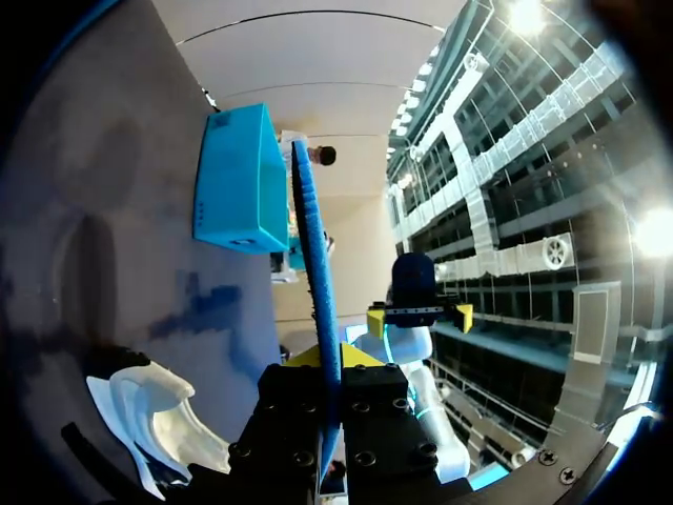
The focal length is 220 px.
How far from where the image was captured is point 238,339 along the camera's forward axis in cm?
53.6

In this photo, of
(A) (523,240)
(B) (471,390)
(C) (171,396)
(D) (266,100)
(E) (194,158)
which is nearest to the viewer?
(C) (171,396)

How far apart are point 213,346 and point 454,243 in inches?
241.38

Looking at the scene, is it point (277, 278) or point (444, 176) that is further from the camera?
point (444, 176)

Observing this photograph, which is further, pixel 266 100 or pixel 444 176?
pixel 444 176

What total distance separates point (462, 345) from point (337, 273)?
5321mm

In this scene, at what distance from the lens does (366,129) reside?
7.056 feet

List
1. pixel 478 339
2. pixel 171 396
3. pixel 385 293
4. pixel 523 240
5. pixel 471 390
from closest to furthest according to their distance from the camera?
pixel 171 396, pixel 385 293, pixel 523 240, pixel 478 339, pixel 471 390

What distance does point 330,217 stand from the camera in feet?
8.718

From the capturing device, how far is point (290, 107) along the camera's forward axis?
1715 millimetres

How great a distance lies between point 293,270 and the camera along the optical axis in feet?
6.857

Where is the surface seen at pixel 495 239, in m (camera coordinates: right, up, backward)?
(3.466, 0.398, -3.868)

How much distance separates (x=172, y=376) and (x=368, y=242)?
2.556 meters

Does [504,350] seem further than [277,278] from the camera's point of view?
Yes

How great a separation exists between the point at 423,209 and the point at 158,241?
6717mm

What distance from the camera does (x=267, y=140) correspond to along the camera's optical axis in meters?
0.544

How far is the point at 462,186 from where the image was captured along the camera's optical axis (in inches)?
172.10

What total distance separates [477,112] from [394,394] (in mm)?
5574

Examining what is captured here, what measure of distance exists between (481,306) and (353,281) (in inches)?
173.48

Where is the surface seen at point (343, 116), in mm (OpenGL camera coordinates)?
(87, 1421, -1912)

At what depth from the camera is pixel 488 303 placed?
4561 millimetres

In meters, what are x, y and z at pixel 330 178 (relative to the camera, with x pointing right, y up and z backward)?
(-0.047, 0.959, -2.571)

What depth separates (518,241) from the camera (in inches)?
139.72
